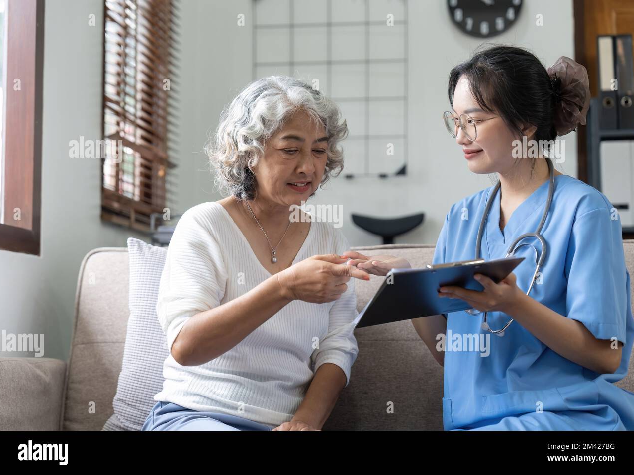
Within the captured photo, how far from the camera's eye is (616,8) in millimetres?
3154

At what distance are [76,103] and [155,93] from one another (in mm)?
760

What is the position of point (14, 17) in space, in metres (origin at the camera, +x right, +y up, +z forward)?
(-0.84, 0.61, 1.78)

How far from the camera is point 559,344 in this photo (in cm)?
104

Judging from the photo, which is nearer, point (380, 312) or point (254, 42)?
point (380, 312)

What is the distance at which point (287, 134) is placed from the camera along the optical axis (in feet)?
4.35

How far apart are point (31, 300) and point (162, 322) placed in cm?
73

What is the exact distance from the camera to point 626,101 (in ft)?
8.96

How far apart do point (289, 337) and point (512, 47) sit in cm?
71

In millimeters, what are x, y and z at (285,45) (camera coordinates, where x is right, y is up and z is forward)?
(-161, 975, 3250)

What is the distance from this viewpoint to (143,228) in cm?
257

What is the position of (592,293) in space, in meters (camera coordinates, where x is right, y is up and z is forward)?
(0.45, -0.09, 1.04)

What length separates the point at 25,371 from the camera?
1420 millimetres

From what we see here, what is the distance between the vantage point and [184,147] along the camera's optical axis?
3.12 metres

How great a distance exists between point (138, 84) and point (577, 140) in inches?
80.0

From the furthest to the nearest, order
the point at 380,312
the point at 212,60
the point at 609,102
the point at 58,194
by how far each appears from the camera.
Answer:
1. the point at 212,60
2. the point at 609,102
3. the point at 58,194
4. the point at 380,312

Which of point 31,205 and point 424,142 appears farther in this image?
point 424,142

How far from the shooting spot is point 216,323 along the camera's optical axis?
3.66 feet

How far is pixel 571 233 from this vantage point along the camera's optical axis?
110cm

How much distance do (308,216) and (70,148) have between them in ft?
3.07

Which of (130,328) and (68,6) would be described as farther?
(68,6)

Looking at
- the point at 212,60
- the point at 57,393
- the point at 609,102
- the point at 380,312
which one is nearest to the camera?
the point at 380,312

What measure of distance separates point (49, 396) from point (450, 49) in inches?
96.8
